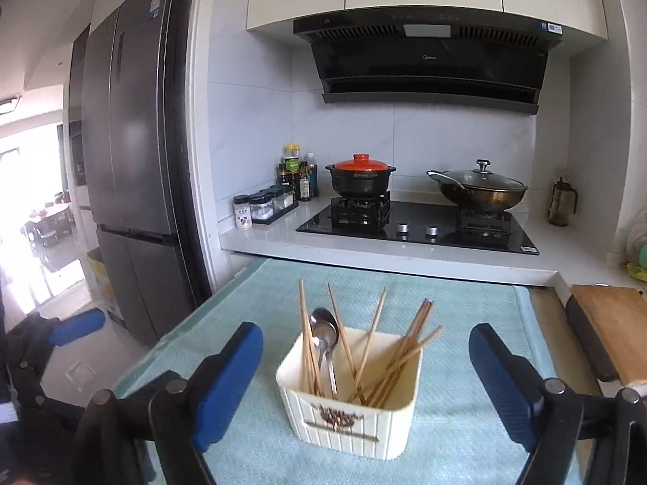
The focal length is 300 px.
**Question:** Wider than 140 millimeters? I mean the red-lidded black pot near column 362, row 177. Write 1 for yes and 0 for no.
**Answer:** 1

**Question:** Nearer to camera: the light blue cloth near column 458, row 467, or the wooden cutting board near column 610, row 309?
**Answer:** The light blue cloth.

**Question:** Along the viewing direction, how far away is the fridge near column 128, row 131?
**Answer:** About 811 millimeters.

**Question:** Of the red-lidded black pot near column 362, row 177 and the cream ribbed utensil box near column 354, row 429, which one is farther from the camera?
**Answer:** The red-lidded black pot.

